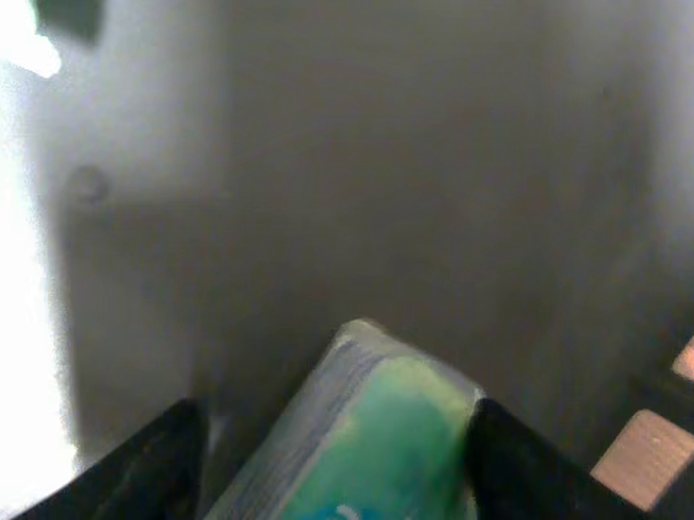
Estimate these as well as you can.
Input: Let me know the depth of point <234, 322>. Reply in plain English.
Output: It's 9.3 cm away.
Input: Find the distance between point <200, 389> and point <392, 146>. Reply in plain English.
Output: I'd say 6.3 cm.
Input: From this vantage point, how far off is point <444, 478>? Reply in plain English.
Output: Estimated at 8.3 cm.
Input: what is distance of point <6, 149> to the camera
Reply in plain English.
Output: Depth: 7.8 cm.
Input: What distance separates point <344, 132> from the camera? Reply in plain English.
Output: I'd say 9.3 cm.
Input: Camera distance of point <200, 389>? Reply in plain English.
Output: 9.4 cm, roughly.
